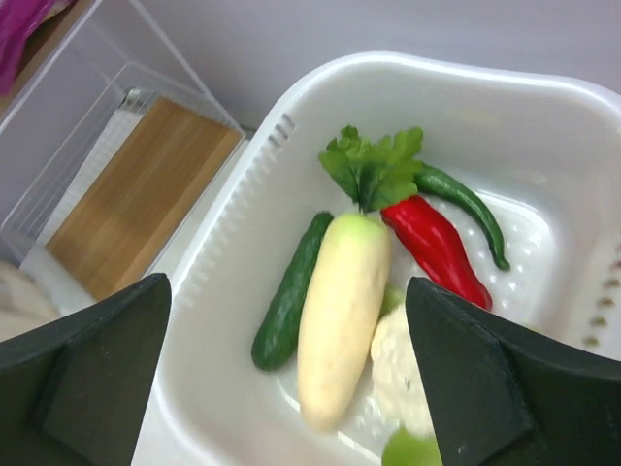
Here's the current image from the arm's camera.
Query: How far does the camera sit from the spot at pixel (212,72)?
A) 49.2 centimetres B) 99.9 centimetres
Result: A)
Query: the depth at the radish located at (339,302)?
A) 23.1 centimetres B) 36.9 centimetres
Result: B)
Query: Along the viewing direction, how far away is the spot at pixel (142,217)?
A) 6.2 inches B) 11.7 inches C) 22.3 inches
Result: C)
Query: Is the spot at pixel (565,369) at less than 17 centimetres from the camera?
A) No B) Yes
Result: B)
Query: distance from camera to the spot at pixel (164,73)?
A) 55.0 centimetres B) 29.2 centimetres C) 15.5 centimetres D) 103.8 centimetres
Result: A)
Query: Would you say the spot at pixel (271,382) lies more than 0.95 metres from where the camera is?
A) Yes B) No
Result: B)
